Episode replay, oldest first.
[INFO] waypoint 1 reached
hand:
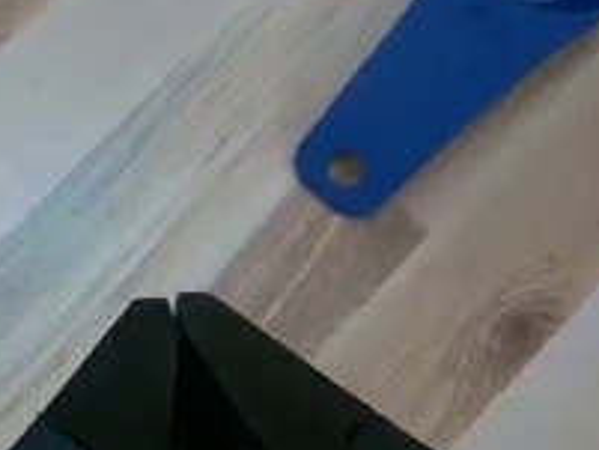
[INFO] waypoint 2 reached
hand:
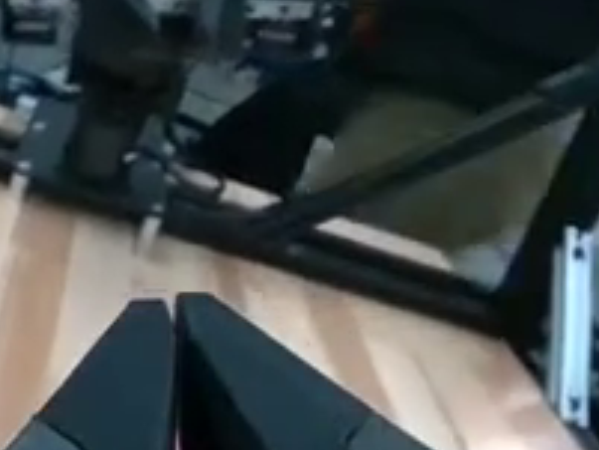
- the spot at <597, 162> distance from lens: 815mm
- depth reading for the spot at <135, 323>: 97mm
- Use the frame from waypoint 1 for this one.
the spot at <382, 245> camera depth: 296mm
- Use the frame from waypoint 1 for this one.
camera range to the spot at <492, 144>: 306mm
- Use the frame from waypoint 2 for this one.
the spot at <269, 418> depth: 77mm
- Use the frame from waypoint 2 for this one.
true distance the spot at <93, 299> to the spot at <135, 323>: 537mm
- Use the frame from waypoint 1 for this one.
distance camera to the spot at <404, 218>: 299mm
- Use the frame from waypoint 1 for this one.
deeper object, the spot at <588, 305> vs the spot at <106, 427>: the spot at <588, 305>
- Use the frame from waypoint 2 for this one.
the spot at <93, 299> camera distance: 620mm
